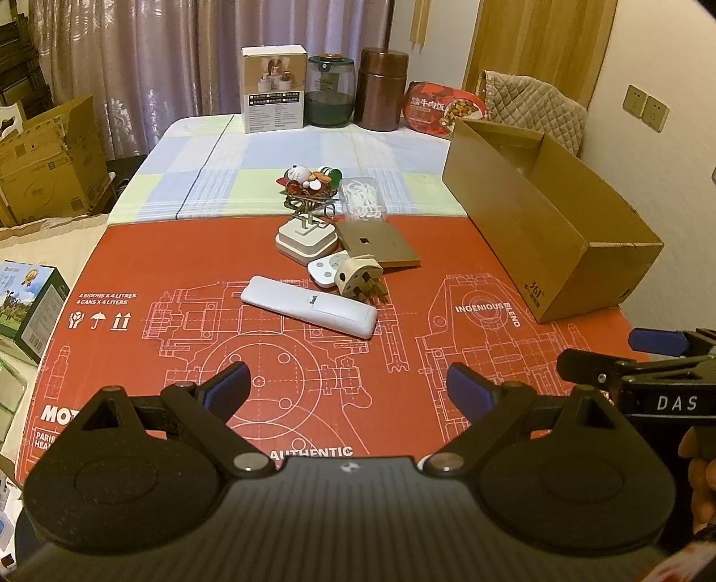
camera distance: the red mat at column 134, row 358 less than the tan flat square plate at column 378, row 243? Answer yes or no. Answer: Yes.
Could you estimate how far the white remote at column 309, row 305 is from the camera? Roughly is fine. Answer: Looking through the camera, the white remote at column 309, row 305 is about 340 millimetres away.
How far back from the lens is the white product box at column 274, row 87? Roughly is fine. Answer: The white product box at column 274, row 87 has a depth from the camera of 597 millimetres.
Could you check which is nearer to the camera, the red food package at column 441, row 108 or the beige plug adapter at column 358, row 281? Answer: Of the red food package at column 441, row 108 and the beige plug adapter at column 358, row 281, the shallower in depth is the beige plug adapter.
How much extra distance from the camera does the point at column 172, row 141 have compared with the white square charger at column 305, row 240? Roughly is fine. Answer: The point at column 172, row 141 is farther from the camera than the white square charger at column 305, row 240 by 223 millimetres.
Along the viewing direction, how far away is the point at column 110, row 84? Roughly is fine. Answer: Along the camera's viewing axis, the point at column 110, row 84 is 1108 millimetres out.
